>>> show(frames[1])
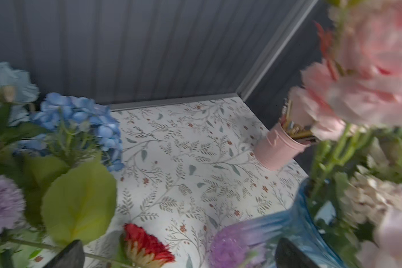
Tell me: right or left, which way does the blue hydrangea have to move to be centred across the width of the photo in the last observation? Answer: right
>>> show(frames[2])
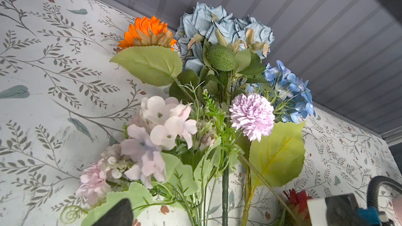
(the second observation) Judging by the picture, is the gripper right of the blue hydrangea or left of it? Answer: left
